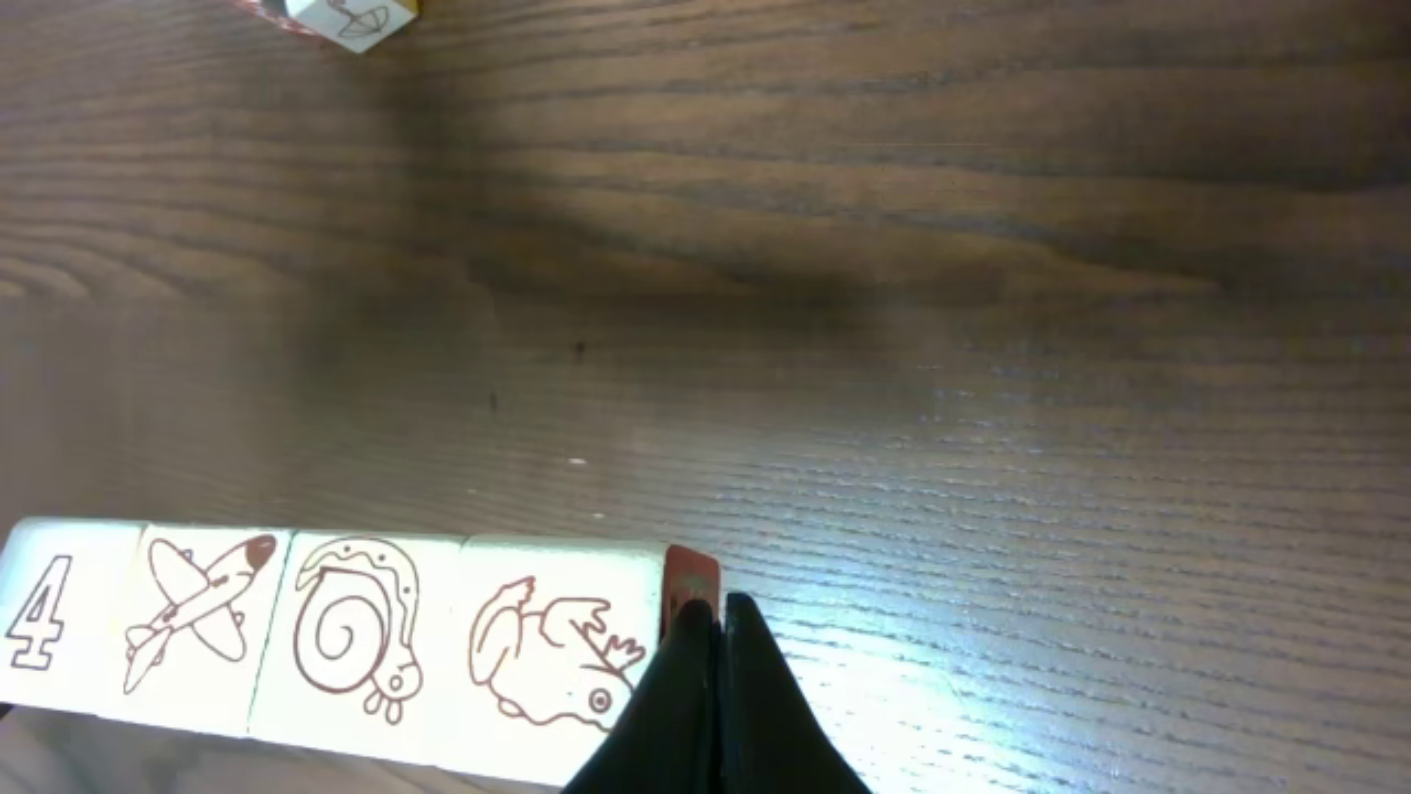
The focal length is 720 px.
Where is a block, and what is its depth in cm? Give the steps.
Pixel: (67, 559)
Edge pixels: (52, 706), (74, 522)
Apparent size = √((74 − 52)² + (706 − 522)²) = 185 px
Actual size ≈ 2.7 cm
Distance = focal length × actual size ÷ apparent size = 720 × 2.7 ÷ 185 = 10.5 cm
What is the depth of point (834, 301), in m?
0.185
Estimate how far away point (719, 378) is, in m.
0.199
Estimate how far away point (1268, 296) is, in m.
0.146
